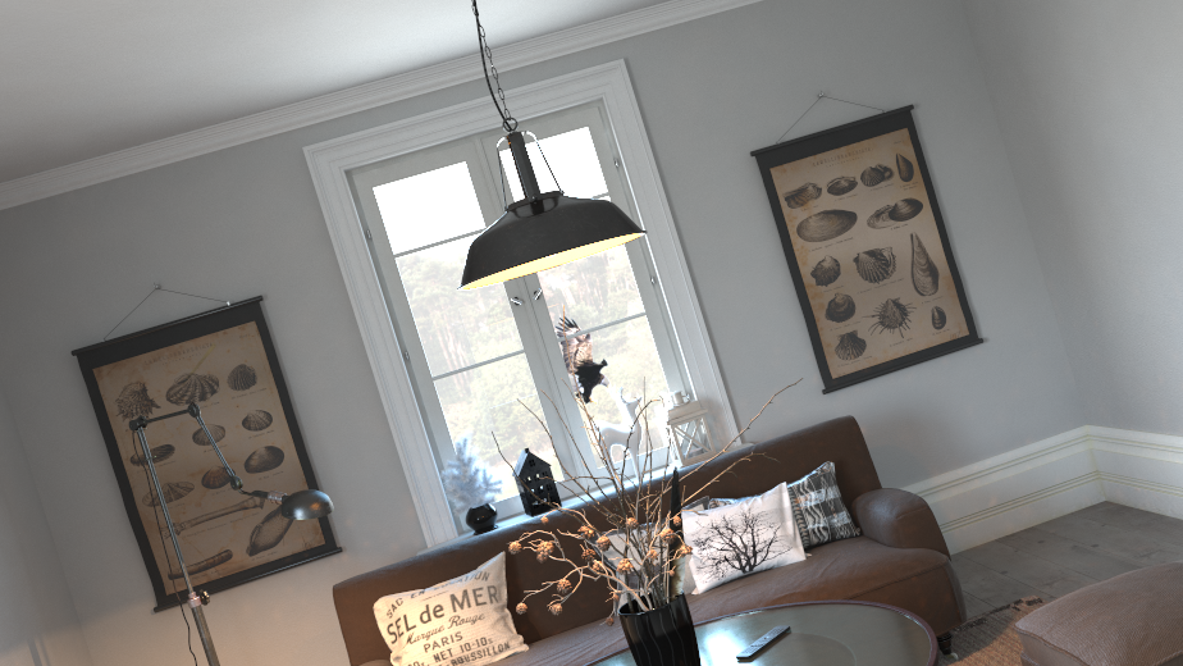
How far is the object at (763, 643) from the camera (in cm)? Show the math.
Opposite edges: (738, 661), (787, 625)
Actual span ≈ 17.0 cm
Span in the image = sqrt((787 - 738)^2 + (661 - 625)^2) = 61 px
Focal length ≈ 1140 px
Depth = focal length * actual span / span in the image = 1140 * 17.0 / 61 = 317.7 cm
